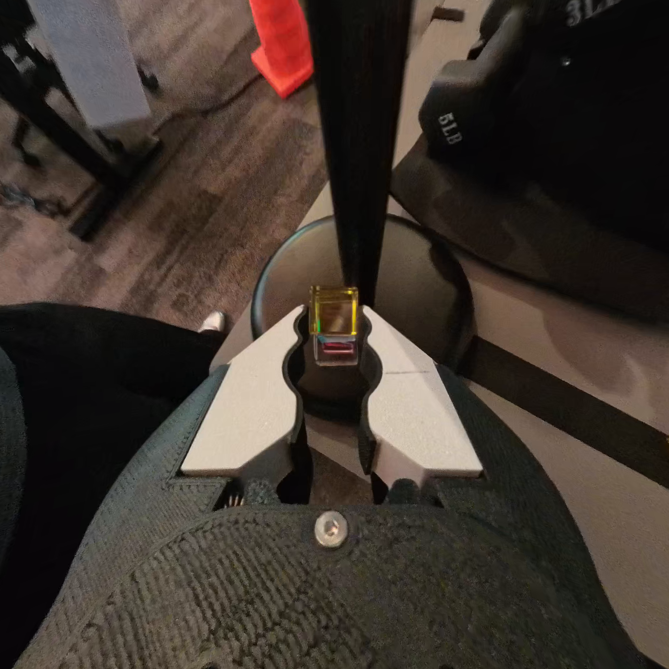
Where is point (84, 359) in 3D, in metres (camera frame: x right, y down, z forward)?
(-0.257, 0.026, 0.289)

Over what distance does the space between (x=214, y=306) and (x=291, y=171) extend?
0.67m

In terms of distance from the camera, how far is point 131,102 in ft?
3.37

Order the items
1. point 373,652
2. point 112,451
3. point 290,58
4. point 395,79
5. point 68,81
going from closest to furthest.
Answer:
point 373,652 < point 395,79 < point 112,451 < point 68,81 < point 290,58

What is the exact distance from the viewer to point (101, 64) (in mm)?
913

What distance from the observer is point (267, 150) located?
1.25 m

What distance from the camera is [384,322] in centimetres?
11.7

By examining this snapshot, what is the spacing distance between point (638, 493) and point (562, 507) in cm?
34.4

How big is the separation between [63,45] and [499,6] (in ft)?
3.95

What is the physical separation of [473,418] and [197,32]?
2.22 m

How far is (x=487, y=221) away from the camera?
1.070ft

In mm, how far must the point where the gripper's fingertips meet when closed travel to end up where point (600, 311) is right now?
332

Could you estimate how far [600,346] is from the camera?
301 millimetres

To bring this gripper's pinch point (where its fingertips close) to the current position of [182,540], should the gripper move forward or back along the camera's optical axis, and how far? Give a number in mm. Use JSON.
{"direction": "back", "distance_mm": 104}

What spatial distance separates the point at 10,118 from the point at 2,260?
2.619ft

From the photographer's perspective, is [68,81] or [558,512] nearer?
[558,512]

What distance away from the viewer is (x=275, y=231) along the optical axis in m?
1.15

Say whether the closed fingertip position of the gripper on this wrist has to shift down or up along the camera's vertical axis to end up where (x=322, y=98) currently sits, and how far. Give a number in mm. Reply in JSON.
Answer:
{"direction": "up", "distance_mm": 62}

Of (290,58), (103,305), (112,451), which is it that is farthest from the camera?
(290,58)

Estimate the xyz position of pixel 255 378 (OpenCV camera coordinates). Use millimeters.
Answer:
(-25, 14, 90)

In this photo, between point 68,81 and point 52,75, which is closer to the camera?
point 68,81

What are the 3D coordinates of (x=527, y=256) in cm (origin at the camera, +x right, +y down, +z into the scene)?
(21.5, -8.6, 31.2)

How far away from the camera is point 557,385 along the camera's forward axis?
0.967 ft

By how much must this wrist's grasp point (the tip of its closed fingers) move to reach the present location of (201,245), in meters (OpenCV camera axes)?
(-0.545, -0.352, 0.999)

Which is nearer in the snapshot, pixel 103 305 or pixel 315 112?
pixel 103 305

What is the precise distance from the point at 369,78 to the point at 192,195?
1.40 metres

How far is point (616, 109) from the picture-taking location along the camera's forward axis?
23.4cm
